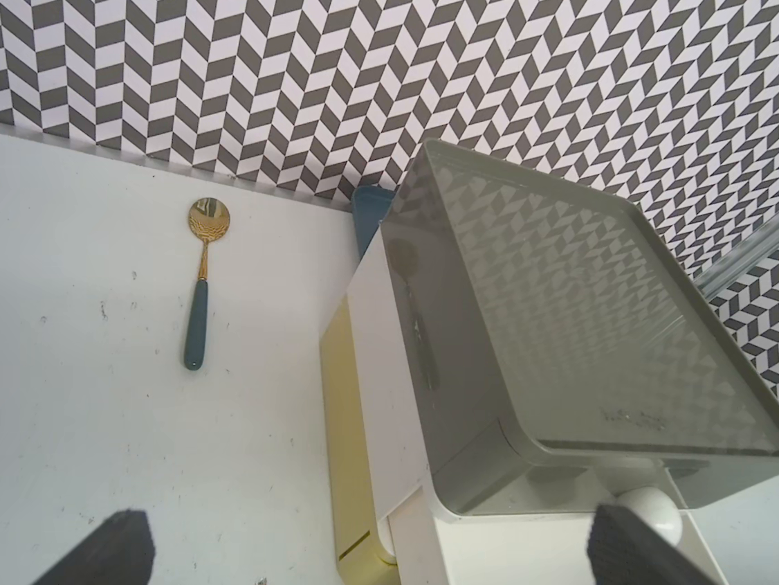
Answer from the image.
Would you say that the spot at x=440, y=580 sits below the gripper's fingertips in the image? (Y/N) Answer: Y
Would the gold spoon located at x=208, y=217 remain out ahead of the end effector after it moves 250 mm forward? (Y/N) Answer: Y
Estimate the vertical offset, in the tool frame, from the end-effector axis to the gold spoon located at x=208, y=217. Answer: 97 mm down
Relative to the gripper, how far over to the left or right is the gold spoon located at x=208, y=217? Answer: 145 mm left
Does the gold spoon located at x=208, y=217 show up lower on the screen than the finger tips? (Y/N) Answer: N
